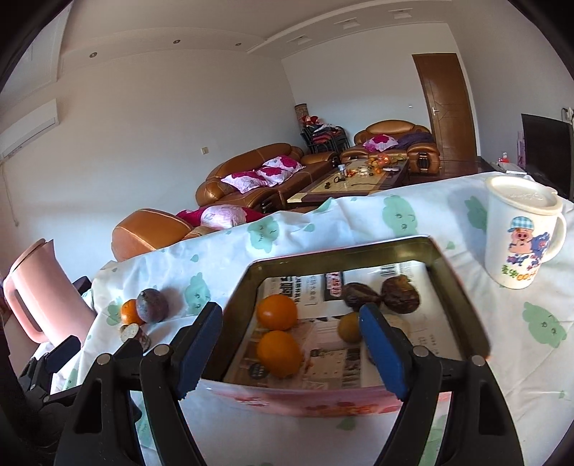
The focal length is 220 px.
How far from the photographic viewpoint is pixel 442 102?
2.602 metres

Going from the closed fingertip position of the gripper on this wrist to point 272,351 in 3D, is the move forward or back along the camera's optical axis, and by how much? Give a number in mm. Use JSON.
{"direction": "forward", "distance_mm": 25}

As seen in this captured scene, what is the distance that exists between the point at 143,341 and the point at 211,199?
238.6 cm

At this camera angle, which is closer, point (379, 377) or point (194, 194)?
point (379, 377)

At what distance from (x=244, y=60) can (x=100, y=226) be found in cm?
351.7

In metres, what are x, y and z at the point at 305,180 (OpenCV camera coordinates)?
(0.195, -0.838, 2.678)

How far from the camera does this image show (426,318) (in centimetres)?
16.3

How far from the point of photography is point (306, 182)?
2.713 m

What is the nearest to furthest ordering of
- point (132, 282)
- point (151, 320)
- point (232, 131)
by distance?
point (151, 320) → point (132, 282) → point (232, 131)

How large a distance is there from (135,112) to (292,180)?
7.058ft

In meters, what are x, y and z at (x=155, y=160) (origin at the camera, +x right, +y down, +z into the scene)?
(-1.542, -1.006, 2.058)

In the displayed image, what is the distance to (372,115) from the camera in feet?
11.251

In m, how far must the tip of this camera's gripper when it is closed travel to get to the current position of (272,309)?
0.072

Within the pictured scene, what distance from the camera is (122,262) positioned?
35.2cm

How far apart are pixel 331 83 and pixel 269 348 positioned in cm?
474.7

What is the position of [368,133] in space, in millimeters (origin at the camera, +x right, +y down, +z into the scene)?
(1386, -1999, 3342)

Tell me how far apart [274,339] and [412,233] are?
0.657ft

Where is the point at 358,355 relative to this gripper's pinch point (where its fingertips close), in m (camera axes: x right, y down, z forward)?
(0.055, 0.052, 0.029)

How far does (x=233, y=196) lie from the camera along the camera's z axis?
2.278 meters

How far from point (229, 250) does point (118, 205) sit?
2.309m

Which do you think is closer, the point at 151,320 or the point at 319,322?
the point at 319,322

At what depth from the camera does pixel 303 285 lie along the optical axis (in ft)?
0.813

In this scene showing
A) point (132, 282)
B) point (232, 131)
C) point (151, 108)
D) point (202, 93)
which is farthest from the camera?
point (232, 131)

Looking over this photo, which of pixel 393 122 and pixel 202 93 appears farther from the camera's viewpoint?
pixel 393 122

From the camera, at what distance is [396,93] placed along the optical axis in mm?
2962

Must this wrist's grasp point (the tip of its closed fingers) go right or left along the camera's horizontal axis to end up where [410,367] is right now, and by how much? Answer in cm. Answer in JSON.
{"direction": "right", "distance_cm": 4.2}

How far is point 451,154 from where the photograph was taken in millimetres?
3033
